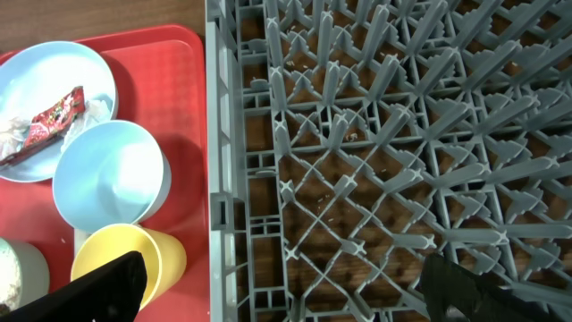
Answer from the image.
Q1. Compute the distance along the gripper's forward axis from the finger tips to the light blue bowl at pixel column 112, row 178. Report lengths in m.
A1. 0.223

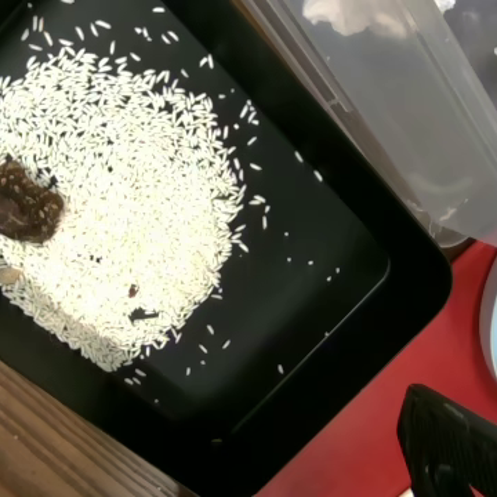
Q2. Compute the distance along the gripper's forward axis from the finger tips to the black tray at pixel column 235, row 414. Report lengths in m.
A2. 0.137

